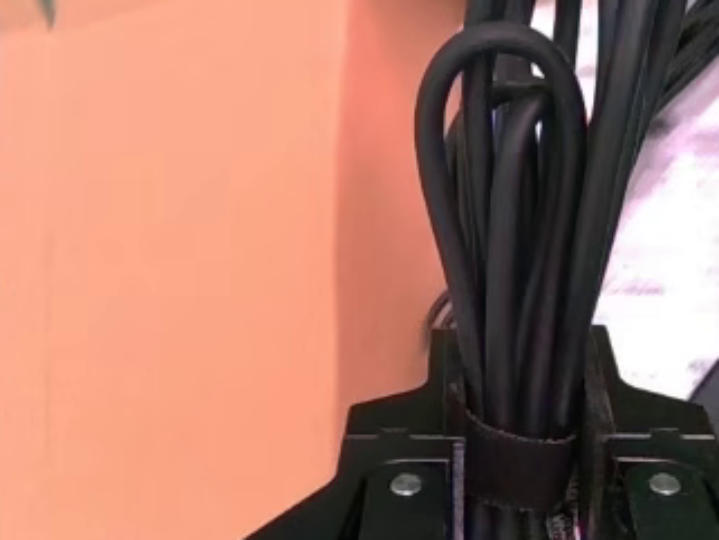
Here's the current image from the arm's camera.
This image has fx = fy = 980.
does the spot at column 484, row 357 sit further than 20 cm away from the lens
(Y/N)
N
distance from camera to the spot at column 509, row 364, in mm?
142 mm
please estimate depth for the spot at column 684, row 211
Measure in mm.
248 mm
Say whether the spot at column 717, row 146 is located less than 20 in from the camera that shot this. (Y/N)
Y
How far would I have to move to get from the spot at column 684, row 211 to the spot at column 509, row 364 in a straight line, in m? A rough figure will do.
0.13 m
